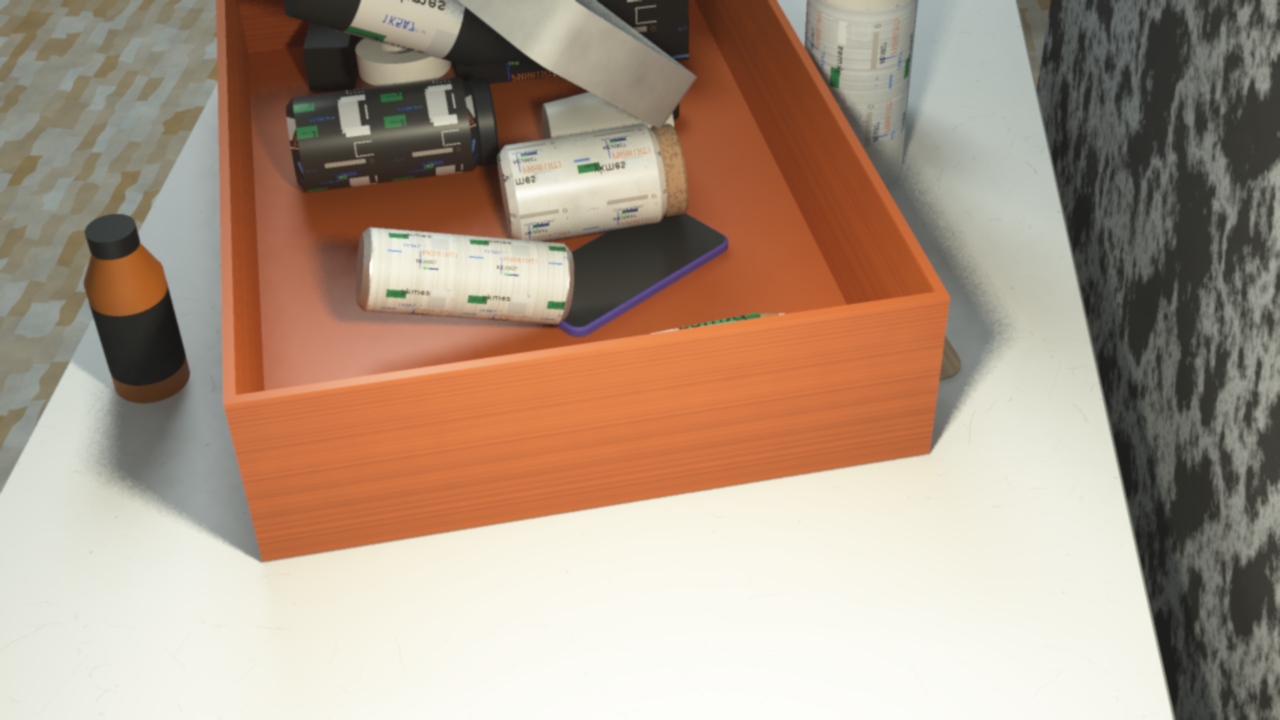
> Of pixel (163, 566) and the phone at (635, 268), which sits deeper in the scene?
the phone at (635, 268)
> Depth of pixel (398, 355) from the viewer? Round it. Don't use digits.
forty-two inches
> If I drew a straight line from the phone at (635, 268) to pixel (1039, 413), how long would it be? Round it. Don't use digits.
eleven inches
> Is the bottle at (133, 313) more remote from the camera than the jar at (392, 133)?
no
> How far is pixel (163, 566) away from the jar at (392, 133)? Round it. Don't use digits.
fifteen inches
